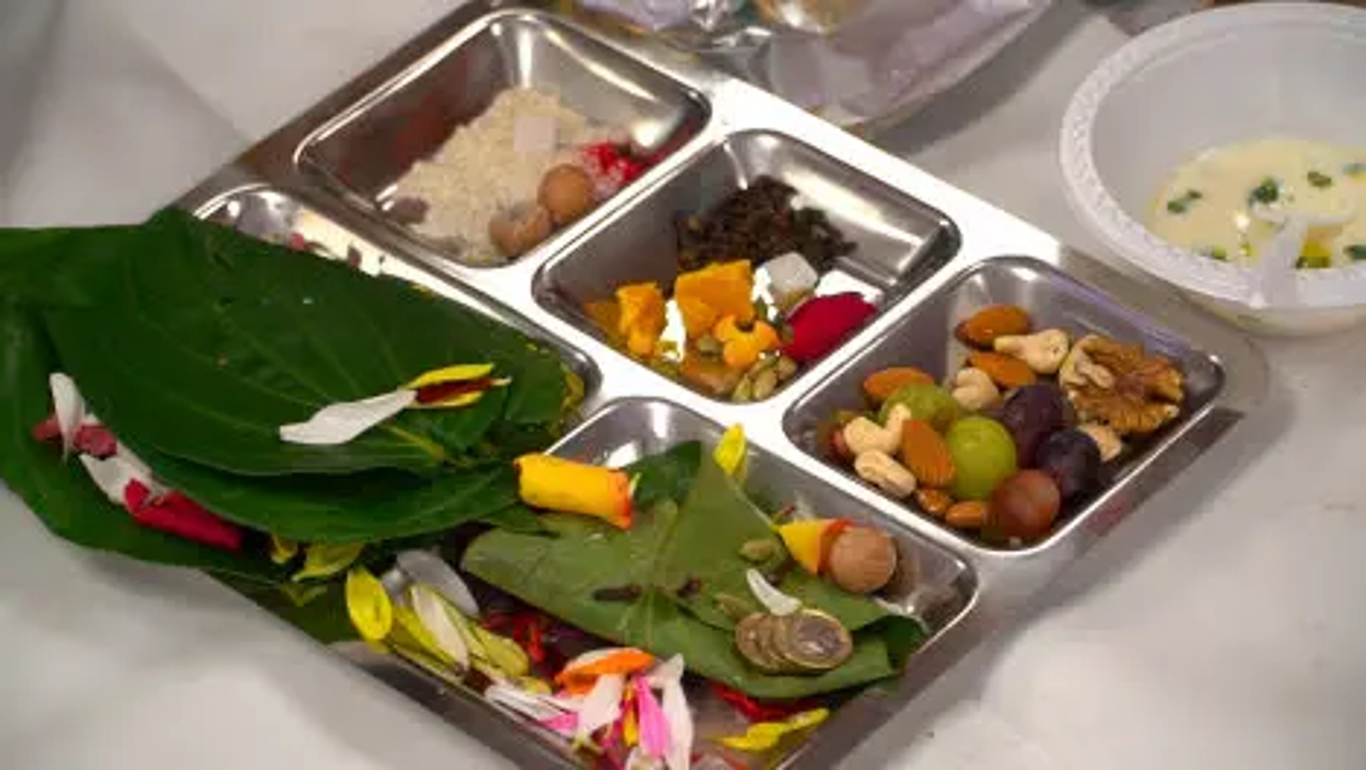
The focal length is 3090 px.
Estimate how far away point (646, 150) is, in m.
1.096
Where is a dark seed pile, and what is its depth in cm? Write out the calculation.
Position in the image: (757, 231)
Edges: (678, 231), (836, 228)
Apparent size = sqrt((836 - 678)**2 + (231 - 228)**2) = 158 px
Actual size ~ 5.4 cm
Depth = focal length * actual size / apparent size = 3090 * 5.4 / 158 = 105.6 cm
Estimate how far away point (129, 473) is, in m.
0.949
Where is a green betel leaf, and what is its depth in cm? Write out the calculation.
Position in the image: (278, 357)
Edges: (45, 316), (558, 403)
Apparent size = sqrt((558 - 45)**2 + (403 - 316)**2) = 520 px
Actual size ~ 16.2 cm
Depth = focal length * actual size / apparent size = 3090 * 16.2 / 520 = 96.3 cm
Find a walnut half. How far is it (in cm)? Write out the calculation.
Position in the image: (1125, 386)
Edges: (1066, 366), (1180, 409)
Apparent size = sqrt((1180 - 1066)**2 + (409 - 366)**2) = 122 px
Actual size ~ 3.8 cm
Depth = focal length * actual size / apparent size = 3090 * 3.8 / 122 = 96.2 cm
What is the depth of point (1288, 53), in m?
1.032
